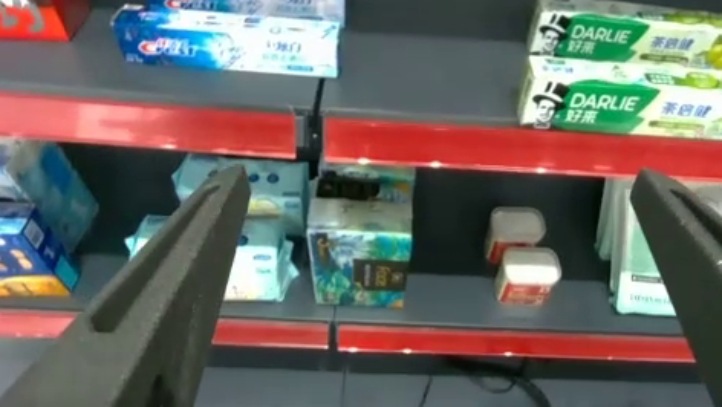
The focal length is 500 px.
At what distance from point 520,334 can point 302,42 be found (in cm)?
53.8

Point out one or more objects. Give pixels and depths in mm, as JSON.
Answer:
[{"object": "blue boxes", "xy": [231, 29], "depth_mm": 457}]

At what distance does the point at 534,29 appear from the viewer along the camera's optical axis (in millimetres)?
496

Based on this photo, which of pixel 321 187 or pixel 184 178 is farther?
pixel 184 178

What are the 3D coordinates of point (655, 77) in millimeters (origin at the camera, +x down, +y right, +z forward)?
(-109, 253, 406)

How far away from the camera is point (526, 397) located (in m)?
1.04

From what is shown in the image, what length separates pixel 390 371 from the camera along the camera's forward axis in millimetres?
1069

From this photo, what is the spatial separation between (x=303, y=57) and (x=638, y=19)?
33.0 cm

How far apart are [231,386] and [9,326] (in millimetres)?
420

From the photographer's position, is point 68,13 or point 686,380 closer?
point 68,13

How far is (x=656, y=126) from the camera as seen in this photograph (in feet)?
1.37

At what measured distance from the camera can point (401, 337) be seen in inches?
29.41

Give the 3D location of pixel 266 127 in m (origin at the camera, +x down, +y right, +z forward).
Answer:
(-0.066, -0.082, 0.450)

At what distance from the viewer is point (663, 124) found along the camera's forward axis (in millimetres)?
417

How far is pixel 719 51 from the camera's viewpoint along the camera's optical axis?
1.548 feet

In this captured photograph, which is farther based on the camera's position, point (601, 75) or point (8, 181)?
point (8, 181)

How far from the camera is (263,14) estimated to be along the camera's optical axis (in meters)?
0.52

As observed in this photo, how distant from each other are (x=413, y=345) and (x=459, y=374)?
37.8 centimetres
